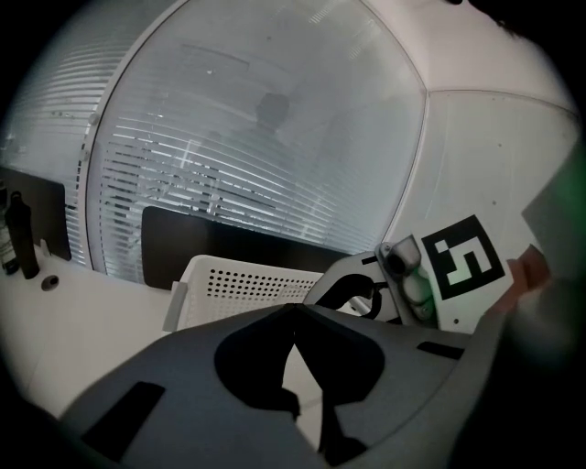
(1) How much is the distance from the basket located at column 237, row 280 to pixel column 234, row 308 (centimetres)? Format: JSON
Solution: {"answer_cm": 8.6}
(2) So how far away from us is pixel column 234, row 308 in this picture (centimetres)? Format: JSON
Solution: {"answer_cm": 30.2}
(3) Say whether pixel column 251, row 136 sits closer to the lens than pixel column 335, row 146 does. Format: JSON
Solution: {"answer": true}
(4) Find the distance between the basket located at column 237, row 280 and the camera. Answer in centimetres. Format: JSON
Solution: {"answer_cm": 28.2}
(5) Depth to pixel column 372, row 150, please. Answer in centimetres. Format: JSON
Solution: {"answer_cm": 48.2}
